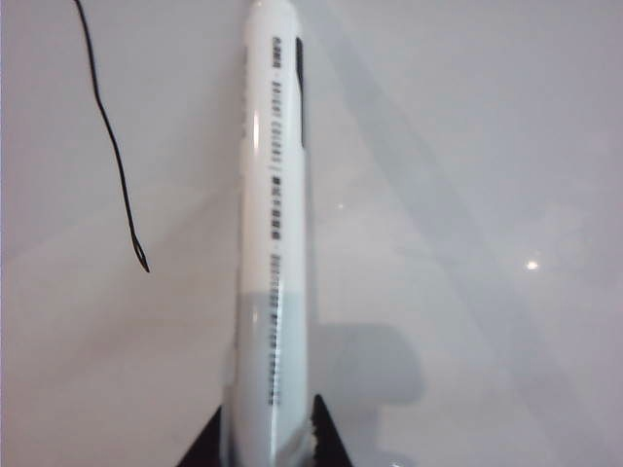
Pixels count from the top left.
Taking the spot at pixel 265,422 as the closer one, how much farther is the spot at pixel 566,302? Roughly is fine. ~0.04m.
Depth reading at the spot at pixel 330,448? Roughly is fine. ~0.08m.
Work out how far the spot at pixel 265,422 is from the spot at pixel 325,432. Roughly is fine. ~0.01m.
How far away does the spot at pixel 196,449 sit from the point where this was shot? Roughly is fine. ~0.08m.
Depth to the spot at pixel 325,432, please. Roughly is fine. ~0.08m.
